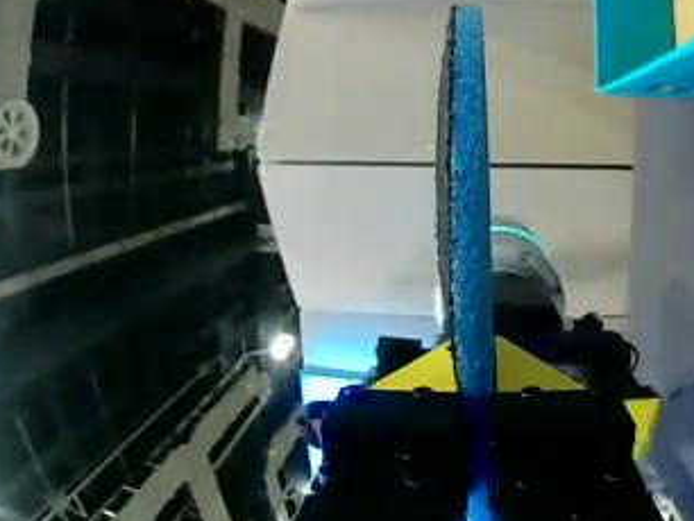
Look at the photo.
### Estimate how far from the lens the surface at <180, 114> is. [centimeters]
483.4

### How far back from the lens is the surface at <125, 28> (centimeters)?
383.7

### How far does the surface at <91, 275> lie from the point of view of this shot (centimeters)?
404.8

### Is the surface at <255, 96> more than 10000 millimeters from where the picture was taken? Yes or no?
No.

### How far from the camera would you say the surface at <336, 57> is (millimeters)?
1748

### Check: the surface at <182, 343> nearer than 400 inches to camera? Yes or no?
Yes.

